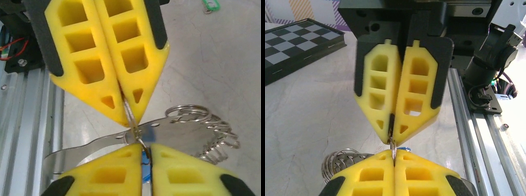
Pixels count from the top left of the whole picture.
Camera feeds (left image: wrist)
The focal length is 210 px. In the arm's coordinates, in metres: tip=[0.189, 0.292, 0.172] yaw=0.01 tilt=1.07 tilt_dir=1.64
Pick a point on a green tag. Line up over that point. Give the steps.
Green tag: at (209, 2)
Spot straight below the gripper: (161, 191)
Offset right in the picture ≈ 0.104 m
Offset up in the picture ≈ 0.301 m
Picture right, in the arm's axes = (cos(yaw), sin(yaw)) = (cos(0.01), sin(0.01)) = (1.000, 0.010)
Picture up, in the arm's axes = (-sin(yaw), cos(yaw)) = (-0.010, 1.000)
Move = offset right × picture right + offset up × picture up = 0.104 × (1.000, 0.010) + 0.301 × (-0.010, 1.000) = (0.101, 0.302) m
Goal = tip + move = (0.189, 0.292) + (0.101, 0.302) = (0.290, 0.594) m
Length of the move = √(0.101² + 0.302²) = 0.318 m
Already lined up (within 0.02 m)? 0.318 ≥ 0.02, so no
